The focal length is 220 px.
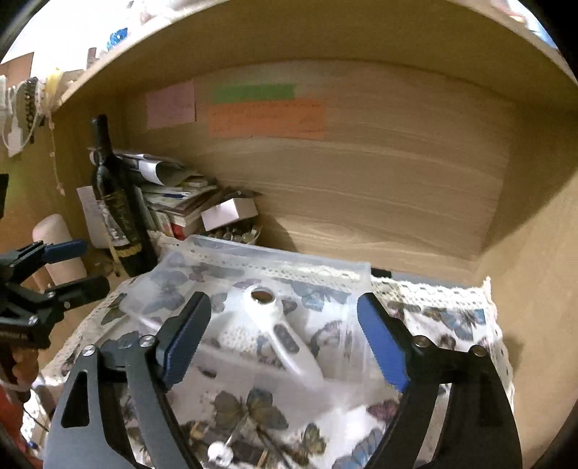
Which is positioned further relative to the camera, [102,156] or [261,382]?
[102,156]

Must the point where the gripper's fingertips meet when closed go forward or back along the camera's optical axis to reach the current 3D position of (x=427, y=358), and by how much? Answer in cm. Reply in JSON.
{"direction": "back", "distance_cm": 7.6}

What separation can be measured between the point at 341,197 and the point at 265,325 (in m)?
0.227

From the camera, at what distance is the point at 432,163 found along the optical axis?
0.264m

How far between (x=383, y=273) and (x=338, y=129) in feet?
0.775

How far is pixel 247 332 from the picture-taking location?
259mm

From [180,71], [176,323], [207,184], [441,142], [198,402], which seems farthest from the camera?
[207,184]

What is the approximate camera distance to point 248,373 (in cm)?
21.1

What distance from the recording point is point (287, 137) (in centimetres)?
32.5

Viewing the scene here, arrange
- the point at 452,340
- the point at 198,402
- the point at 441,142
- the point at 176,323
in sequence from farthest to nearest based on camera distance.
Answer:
the point at 441,142 → the point at 452,340 → the point at 198,402 → the point at 176,323

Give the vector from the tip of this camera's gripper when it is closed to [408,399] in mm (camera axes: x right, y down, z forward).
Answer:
(32, 6, -88)

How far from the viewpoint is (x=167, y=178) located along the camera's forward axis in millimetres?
344

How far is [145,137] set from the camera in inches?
15.98

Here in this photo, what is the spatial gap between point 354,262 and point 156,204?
31.7 cm

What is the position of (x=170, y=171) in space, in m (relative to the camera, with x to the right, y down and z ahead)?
(-0.206, -0.124, 0.356)

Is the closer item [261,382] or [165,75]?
[261,382]

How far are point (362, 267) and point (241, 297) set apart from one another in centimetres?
17.2

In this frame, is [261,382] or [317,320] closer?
[261,382]

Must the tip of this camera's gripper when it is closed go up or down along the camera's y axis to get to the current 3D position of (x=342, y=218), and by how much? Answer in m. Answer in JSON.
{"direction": "up", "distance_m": 0.072}

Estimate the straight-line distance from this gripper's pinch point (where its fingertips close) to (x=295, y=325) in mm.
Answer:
159

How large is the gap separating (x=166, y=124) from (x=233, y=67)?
0.193m

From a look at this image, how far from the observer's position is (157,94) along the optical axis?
340 millimetres

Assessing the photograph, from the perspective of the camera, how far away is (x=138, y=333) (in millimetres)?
238

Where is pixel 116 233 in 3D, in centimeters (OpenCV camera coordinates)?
(-27.4, -0.8, 29.1)

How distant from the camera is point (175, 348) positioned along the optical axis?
65mm

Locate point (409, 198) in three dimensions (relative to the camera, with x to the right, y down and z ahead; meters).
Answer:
(0.196, -0.064, 0.305)

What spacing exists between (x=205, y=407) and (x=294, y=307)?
0.574ft
